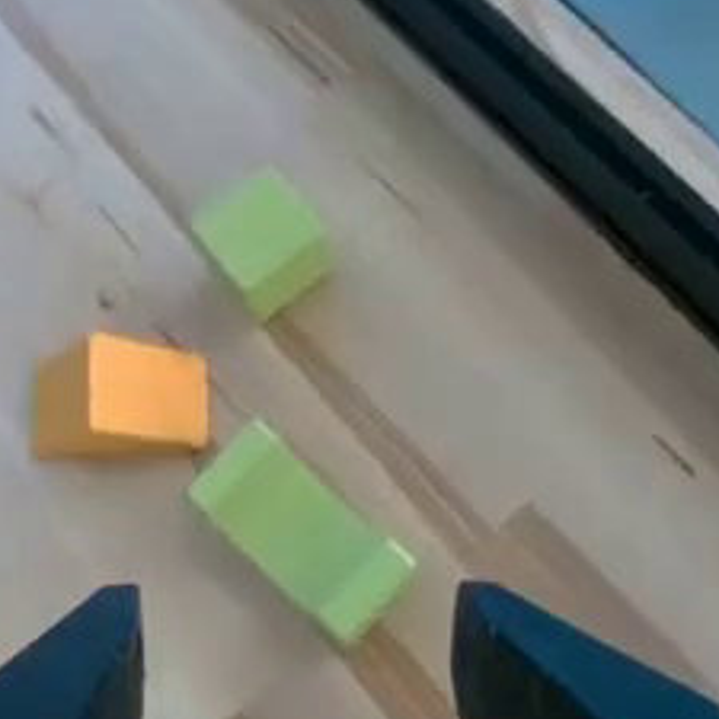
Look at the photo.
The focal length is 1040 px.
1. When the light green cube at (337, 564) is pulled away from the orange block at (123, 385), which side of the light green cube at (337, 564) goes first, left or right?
right
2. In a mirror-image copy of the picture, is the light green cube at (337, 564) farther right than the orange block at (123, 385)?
no
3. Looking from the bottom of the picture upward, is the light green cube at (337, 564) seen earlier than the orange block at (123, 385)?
yes
